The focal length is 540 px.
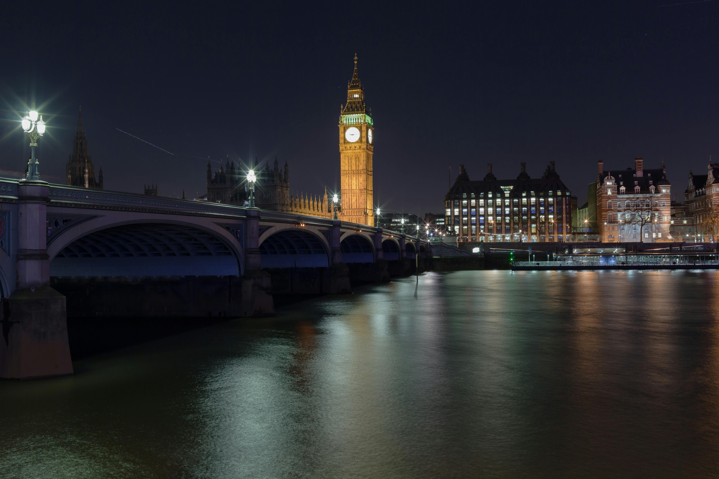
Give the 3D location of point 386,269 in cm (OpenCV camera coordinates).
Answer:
(392, 431, 7688)

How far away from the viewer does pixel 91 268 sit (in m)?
36.5

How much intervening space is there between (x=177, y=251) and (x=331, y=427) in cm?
2648

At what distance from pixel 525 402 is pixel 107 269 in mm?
30852

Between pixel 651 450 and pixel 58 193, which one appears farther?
pixel 58 193

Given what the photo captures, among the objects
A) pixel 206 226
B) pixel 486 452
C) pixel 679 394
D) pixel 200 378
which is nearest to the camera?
pixel 486 452

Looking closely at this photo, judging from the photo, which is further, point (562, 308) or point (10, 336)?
point (562, 308)

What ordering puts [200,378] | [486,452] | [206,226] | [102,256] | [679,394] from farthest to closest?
[102,256] > [206,226] > [200,378] > [679,394] > [486,452]

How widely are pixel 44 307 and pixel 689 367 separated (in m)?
23.4

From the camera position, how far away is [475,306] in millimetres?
44500

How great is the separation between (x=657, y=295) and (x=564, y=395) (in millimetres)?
41796

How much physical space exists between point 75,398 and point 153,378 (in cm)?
326

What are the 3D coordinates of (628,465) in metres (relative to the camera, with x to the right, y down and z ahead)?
(5.49, 4.63, 10.94)

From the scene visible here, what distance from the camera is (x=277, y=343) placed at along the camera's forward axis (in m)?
26.5

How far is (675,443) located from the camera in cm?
1217

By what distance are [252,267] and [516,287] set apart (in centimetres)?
4019

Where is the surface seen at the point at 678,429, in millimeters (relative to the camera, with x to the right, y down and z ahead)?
(7847, 4666, 13156)

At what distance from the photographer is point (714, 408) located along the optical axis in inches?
586

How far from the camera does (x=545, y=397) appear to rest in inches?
632

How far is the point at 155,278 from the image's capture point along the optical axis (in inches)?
1410

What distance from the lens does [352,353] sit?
23.8 m

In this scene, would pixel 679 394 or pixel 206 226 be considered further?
pixel 206 226

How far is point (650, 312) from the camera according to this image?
128ft
